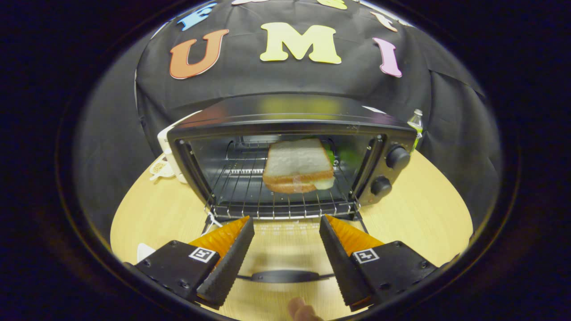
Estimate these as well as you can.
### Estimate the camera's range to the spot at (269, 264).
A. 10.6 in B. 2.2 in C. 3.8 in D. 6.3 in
D. 6.3 in

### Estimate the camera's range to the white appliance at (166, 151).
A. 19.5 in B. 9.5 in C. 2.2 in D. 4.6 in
B. 9.5 in

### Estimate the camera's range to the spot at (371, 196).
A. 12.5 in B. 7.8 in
B. 7.8 in

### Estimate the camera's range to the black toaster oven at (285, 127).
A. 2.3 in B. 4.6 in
B. 4.6 in

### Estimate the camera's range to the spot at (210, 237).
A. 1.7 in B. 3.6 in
B. 3.6 in

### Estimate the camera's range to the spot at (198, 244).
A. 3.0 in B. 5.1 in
A. 3.0 in

